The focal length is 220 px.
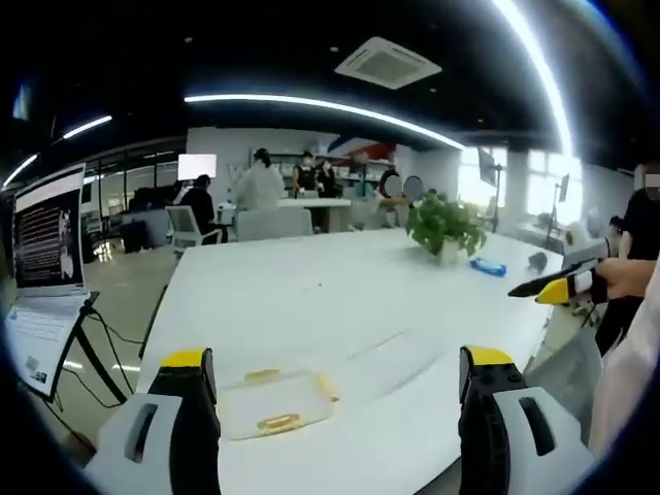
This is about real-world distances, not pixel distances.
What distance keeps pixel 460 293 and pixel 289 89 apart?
12.192ft

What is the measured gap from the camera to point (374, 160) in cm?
560.1

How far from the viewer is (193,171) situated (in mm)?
2280

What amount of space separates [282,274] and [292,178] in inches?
158.18

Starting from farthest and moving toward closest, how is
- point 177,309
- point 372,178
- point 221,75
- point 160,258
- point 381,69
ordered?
point 372,178 → point 160,258 → point 221,75 → point 381,69 → point 177,309

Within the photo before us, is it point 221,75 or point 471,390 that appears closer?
point 471,390

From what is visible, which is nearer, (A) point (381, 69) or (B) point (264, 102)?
(A) point (381, 69)

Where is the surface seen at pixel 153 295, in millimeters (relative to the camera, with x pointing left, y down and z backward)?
(2041, 533, -1754)

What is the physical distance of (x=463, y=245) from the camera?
869mm

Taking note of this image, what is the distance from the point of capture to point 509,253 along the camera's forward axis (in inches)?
43.41

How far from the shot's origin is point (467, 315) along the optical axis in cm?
50.3

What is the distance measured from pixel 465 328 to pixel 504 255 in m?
0.942

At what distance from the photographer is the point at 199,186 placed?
204.2 cm

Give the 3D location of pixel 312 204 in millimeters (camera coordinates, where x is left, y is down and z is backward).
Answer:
(362, -654, -3301)

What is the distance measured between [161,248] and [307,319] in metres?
4.335

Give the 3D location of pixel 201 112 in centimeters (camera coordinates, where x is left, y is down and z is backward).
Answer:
(284.9, -283.8, -331.3)

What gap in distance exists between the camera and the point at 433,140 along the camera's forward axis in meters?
5.175

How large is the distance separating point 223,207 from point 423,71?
3.057 meters

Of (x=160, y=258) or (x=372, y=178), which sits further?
(x=372, y=178)

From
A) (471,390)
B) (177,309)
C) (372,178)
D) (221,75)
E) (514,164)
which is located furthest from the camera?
(372,178)

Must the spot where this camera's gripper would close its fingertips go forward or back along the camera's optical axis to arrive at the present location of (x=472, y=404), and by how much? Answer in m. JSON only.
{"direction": "back", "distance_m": 0.070}

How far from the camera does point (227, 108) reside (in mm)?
3461

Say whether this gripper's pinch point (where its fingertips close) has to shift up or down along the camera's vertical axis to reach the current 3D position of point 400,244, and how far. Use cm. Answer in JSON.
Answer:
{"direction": "up", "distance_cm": 6.5}

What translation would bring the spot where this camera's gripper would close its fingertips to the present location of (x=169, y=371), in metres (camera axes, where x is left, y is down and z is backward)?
(0.070, 0.003, 0.062)

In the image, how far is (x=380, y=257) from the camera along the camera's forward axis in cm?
95.3

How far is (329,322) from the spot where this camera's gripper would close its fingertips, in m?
0.385

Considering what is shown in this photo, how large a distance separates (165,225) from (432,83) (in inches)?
201.60
